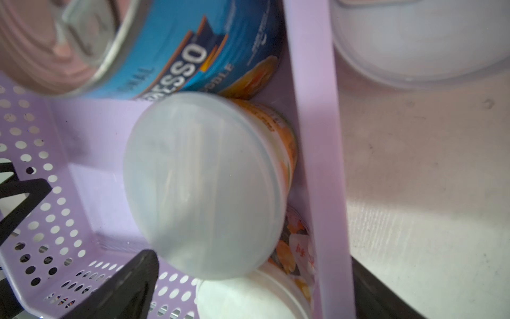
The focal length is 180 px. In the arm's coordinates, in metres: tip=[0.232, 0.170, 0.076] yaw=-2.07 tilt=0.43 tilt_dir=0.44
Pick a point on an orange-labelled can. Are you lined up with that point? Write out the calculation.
Orange-labelled can: pixel (201, 179)
Going straight down, the gripper lands at: (247, 260)
Error right in the picture ≈ -0.012 m
Error up in the picture ≈ 0.047 m
Picture right, in the arm's axes = (cos(yaw), sin(yaw)) = (cos(-2.07), sin(-2.07)) = (-0.479, -0.878)
Picture up, in the arm's axes = (-sin(yaw), cos(yaw)) = (0.878, -0.479)
Move = error right · picture right + error up · picture up = -0.012 · (-0.479, -0.878) + 0.047 · (0.878, -0.479) = (0.047, -0.012) m
New position = tip + move = (0.232, 0.170) + (0.047, -0.012) = (0.279, 0.158) m
Distance to move = √(0.047² + (-0.012)²) = 0.049 m
Lined up (within 0.02 m)? 0.049 ≥ 0.02, so no
